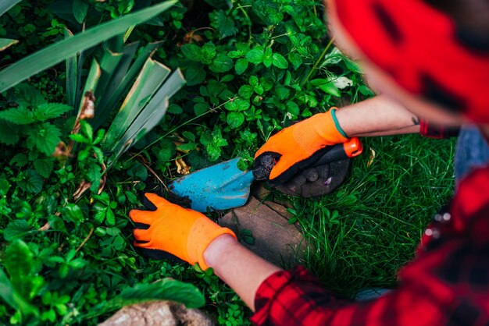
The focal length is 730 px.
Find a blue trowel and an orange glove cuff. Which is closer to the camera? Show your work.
Blue trowel: at (239, 181), depth ≈ 122.1 cm
Orange glove cuff: at (203, 239), depth ≈ 108.2 cm
Compare the depths: 108.2 < 122.1
Closer to the camera: orange glove cuff
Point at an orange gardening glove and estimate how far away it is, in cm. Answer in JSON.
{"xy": [173, 231], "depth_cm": 111.2}
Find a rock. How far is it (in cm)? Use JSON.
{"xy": [266, 232], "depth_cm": 122.5}
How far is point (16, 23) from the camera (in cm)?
120.8
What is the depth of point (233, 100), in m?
1.220
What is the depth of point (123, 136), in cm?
107.2
